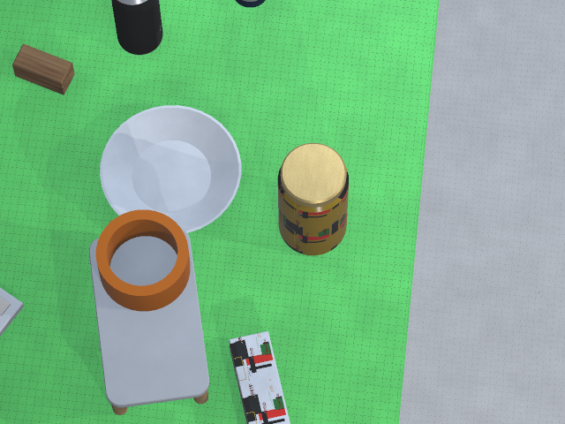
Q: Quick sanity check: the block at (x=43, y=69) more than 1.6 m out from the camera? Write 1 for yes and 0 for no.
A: 1
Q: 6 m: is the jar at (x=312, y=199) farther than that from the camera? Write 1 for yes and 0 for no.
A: 0
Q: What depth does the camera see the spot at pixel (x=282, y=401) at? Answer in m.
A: 2.50
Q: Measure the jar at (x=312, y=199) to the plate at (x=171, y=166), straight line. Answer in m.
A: 0.24
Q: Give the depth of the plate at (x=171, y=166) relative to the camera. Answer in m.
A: 2.64
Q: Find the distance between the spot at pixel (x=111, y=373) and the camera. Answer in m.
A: 2.48
